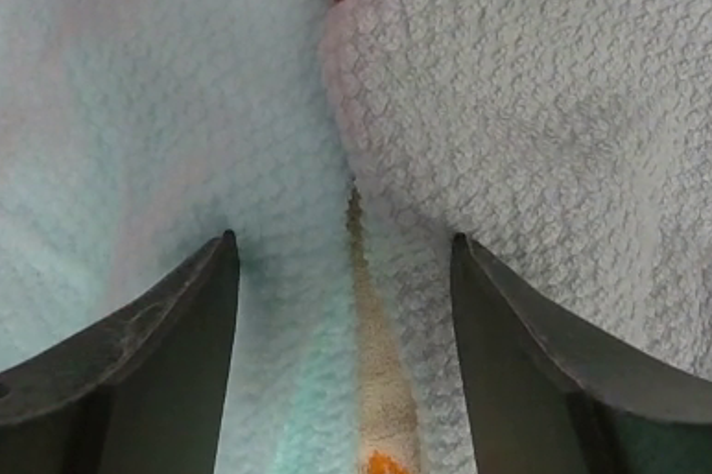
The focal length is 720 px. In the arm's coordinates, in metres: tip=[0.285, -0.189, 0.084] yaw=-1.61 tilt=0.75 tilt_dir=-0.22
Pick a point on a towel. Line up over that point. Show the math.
Towel: at (639, 15)
Spot straight below the gripper: (336, 248)
Gap right in the image ≈ 0.053 m
Gap up in the image ≈ 0.048 m
Image right, in the arm's axes = (cos(yaw), sin(yaw)) = (cos(-1.61), sin(-1.61)) = (-0.039, -0.999)
Image up, in the arm's axes = (-sin(yaw), cos(yaw)) = (0.999, -0.039)
Move = gap right * image right + gap up * image up = 0.053 * (-0.039, -0.999) + 0.048 * (0.999, -0.039) = (0.046, -0.055) m
Target = tip + move = (0.285, -0.189) + (0.046, -0.055) = (0.331, -0.244) m
Distance to move = sqrt(0.046^2 + (-0.055)^2) = 0.072 m
Lined up already (within 0.02 m)? 0.072 >= 0.02, so no
